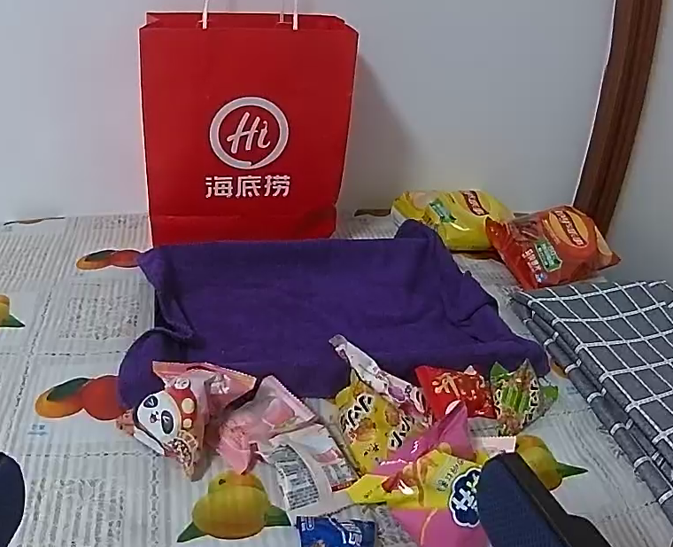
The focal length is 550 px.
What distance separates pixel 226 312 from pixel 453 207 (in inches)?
13.70

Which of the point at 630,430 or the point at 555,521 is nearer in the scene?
the point at 555,521

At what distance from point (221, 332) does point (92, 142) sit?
33.3 cm

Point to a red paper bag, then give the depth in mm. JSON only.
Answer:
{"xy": [248, 129], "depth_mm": 566}

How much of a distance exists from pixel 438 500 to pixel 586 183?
0.71 m

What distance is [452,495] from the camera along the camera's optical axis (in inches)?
12.59

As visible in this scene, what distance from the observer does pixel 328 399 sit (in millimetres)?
455

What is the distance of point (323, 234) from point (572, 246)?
33.1 cm

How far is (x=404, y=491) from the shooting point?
0.34 metres

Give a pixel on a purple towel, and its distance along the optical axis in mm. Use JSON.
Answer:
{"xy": [314, 307], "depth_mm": 560}

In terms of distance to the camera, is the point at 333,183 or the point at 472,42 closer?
the point at 333,183

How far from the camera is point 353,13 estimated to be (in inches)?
25.14

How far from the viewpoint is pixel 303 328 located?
1.732ft

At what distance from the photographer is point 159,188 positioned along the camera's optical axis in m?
0.58

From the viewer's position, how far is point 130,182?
2.255ft

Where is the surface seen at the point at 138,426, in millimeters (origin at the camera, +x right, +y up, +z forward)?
(-145, -114, 373)

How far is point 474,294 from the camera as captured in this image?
1.810 feet

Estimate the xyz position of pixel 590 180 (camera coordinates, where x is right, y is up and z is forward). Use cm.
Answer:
(43.6, 15.9, 84.8)

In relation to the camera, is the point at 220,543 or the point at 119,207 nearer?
the point at 220,543
